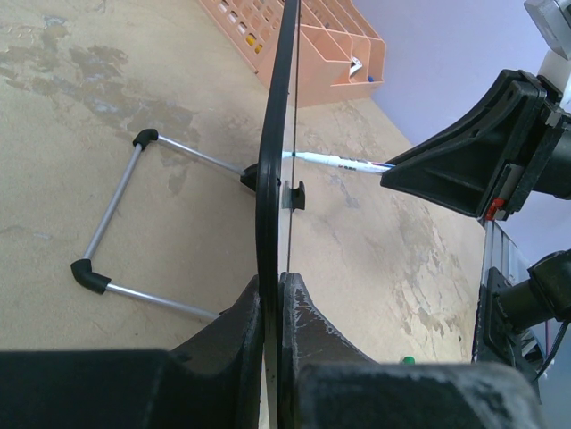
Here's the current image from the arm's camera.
From the spot at (534, 273), how far is the spot at (245, 274)?
A: 0.439 meters B: 0.959 meters C: 0.092 meters D: 0.201 meters
A
Please report the distance between the lens and the spot at (518, 261).
A: 0.774 meters B: 1.367 meters
A
Q: distance between the spot at (518, 261) and the spot at (464, 206)?
A: 0.596 meters B: 0.278 meters
A
Estimate the real-world distance between the spot at (362, 86) and the spot at (274, 282).
A: 1.807 meters B: 1.083 meters C: 0.649 meters
C
Would the spot at (447, 336) be more than 0.23 meters from the camera in this shot?
A: Yes B: No
A
